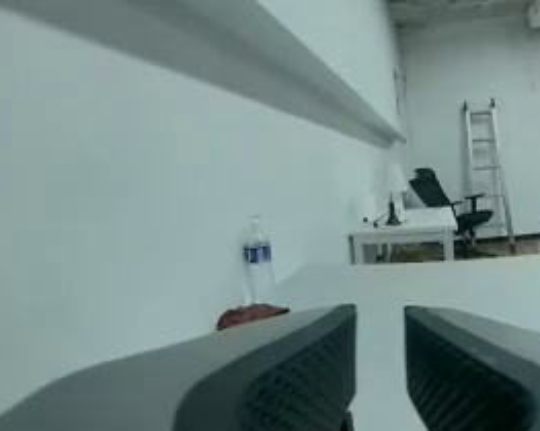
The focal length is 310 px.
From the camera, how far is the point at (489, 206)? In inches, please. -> 125.7
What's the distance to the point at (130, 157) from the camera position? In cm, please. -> 52.0
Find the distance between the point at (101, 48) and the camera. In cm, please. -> 43.8
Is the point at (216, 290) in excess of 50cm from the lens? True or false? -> True
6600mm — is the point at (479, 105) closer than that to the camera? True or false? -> True
